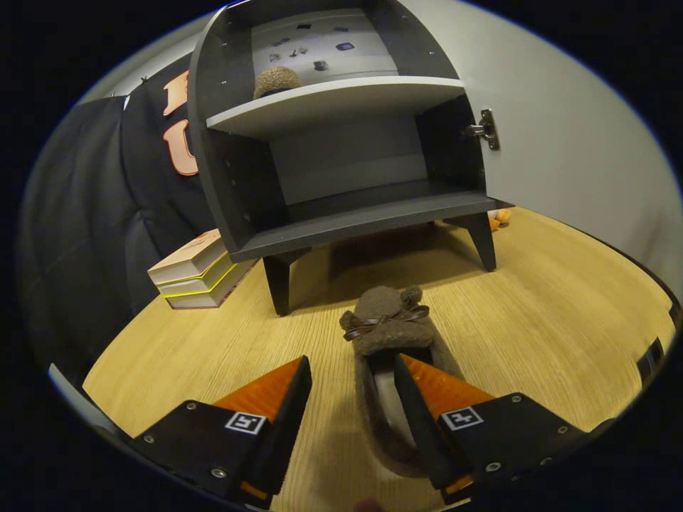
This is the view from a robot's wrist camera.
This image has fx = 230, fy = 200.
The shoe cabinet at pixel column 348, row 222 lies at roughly 0.26 m from the camera.
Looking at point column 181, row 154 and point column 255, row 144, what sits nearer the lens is point column 255, row 144.
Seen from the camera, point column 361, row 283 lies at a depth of 0.35 m.
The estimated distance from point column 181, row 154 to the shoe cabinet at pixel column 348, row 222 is 0.77 m.
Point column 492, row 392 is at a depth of 0.13 m.
